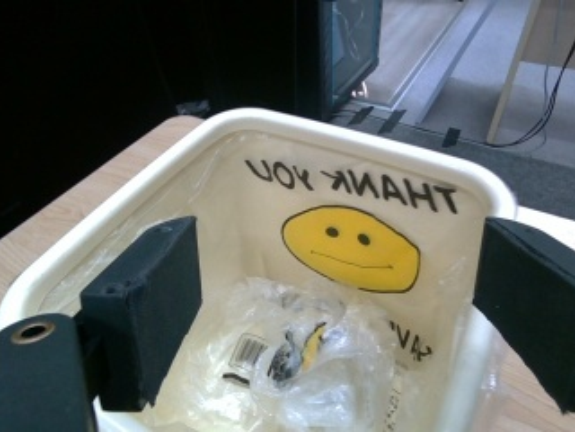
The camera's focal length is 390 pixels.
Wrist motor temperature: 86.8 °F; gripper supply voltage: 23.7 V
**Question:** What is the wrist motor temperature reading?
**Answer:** The wrist motor temperature is 86.8 °F.

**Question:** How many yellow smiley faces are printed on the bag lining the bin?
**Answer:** One

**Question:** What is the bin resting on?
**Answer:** A light wood surface

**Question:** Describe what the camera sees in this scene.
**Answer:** A cream plastic bin lined with a clear bag stands on a light wood surface, with crumpled clear plastic inside it. The liner has a yellow smiley face and mirrored black lettering on it. Dark gripper fingers reach in from both sides, and a floor with cables and black tape is visible behind.

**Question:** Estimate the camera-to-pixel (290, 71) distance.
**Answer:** Approx. 1.37 m.

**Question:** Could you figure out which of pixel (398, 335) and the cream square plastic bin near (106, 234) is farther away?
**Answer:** Pixel (398, 335).

